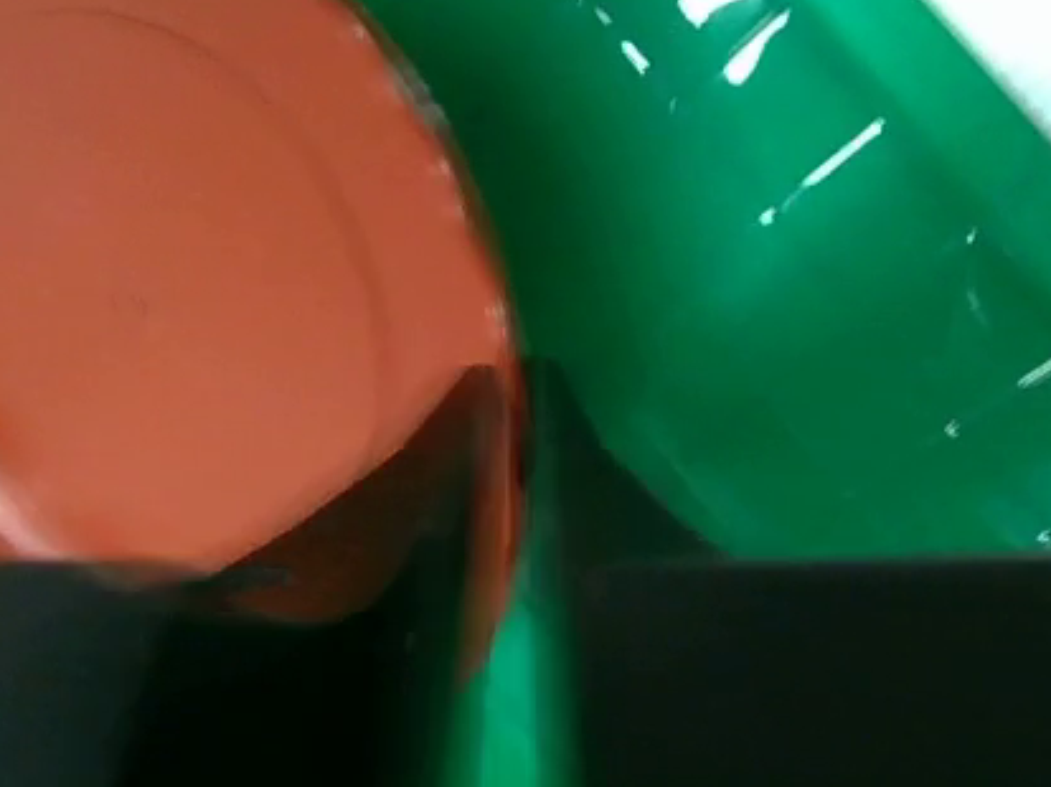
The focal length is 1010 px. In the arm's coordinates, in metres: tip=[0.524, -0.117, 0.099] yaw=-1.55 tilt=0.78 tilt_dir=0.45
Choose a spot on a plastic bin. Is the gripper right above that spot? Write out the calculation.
Plastic bin: at (831, 295)
Going straight down, the gripper lands at: (643, 294)
Gap right in the image: about 0.037 m
Gap up in the image: about 0.002 m
Image right, in the arm's axes = (cos(yaw), sin(yaw)) = (cos(-1.55), sin(-1.55)) = (0.021, -1.000)
Image up, in the arm's axes = (-sin(yaw), cos(yaw)) = (1.000, 0.021)
Move = gap right * image right + gap up * image up = 0.037 * (0.021, -1.000) + 0.002 * (1.000, 0.021) = (0.003, -0.037) m
Target = tip + move = (0.524, -0.117) + (0.003, -0.037) = (0.527, -0.154) m
Length of the move = sqrt(0.003^2 + (-0.037)^2) = 0.037 m
Lined up (within 0.02 m)? 0.037 >= 0.02, so no
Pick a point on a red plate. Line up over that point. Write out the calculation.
Red plate: at (120, 265)
Going straight down, the gripper lands at: (643, 294)
Gap right in the image: about -0.070 m
Gap up in the image: about 0.014 m
Image right, in the arm's axes = (cos(yaw), sin(yaw)) = (cos(-1.55), sin(-1.55)) = (0.021, -1.000)
Image up, in the arm's axes = (-sin(yaw), cos(yaw)) = (1.000, 0.021)
Move = gap right * image right + gap up * image up = -0.070 * (0.021, -1.000) + 0.014 * (1.000, 0.021) = (0.013, 0.070) m
Target = tip + move = (0.524, -0.117) + (0.013, 0.070) = (0.537, -0.047) m
Length of the move = sqrt(0.013^2 + 0.070^2) = 0.071 m
Lined up already (within 0.02 m)? 0.071 >= 0.02, so no
